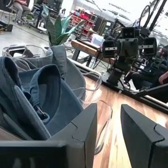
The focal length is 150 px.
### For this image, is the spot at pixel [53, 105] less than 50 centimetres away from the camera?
Yes.

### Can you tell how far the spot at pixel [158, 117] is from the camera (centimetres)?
66.4 centimetres.

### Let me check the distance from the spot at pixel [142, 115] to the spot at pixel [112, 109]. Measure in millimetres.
480 millimetres.

